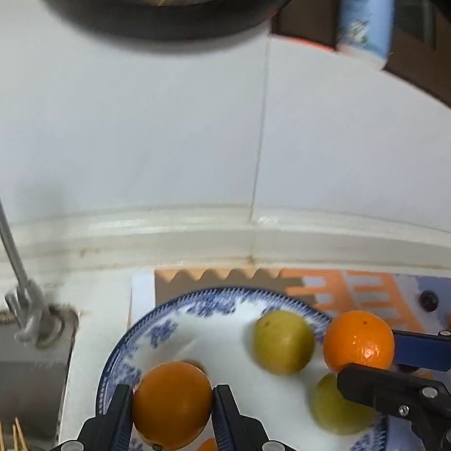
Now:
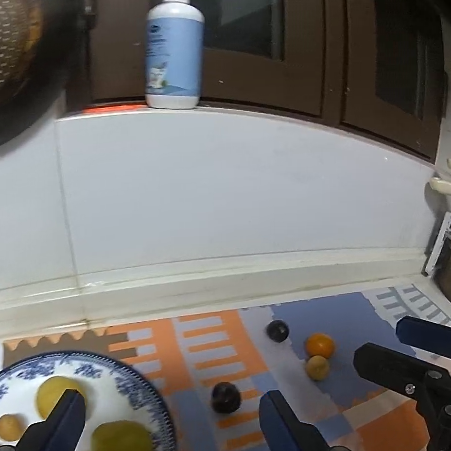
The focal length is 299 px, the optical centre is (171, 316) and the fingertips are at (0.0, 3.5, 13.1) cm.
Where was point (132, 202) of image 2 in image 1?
[325, 143]
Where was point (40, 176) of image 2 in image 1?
[242, 88]
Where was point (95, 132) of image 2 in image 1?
[303, 62]
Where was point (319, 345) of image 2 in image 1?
out of view
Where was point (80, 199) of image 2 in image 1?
[279, 124]
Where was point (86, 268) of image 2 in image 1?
[262, 201]
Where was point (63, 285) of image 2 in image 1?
[233, 215]
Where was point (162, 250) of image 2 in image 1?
[339, 199]
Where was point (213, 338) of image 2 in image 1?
[378, 297]
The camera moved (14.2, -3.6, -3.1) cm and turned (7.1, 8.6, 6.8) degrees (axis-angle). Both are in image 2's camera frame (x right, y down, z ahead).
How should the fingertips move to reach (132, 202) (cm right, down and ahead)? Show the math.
Same point in image 1: (325, 143)
Lens distortion: too large to triangulate
Estimated depth ≈ 30.9 cm
Right of the camera ≈ -4.3 cm
Down from the camera ≈ -12.5 cm
Offset = (right, down, depth) − fingertips = (-4.3, -12.5, 30.9) − (0.0, 3.5, 13.1) = (-4.3, -16.0, 17.8) cm
Between the fingers? no
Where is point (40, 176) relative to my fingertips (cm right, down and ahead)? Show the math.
Same point in image 1: (242, 88)
Lens distortion: too large to triangulate
Estimated depth ≈ 26.1 cm
Right of the camera ≈ -13.4 cm
Down from the camera ≈ -14.4 cm
Offset = (right, down, depth) − fingertips = (-13.4, -14.4, 26.1) − (0.0, 3.5, 13.1) = (-13.4, -17.9, 13.0) cm
Between the fingers? no
